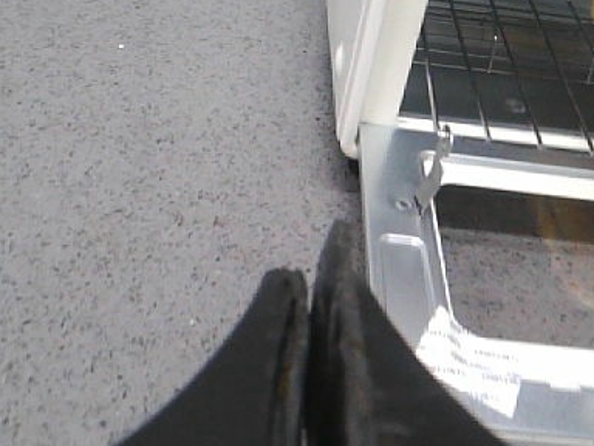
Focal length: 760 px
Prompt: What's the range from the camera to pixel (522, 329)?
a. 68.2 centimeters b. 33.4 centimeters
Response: b

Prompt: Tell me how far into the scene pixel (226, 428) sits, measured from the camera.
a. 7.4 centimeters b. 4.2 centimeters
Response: a

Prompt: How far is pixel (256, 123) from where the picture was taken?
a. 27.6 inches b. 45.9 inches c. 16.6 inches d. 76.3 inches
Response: c

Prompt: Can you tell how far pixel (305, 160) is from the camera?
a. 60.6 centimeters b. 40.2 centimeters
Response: b

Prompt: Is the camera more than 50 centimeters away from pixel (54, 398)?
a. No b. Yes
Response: a

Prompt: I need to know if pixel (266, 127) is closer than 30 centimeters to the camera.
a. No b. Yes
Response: a

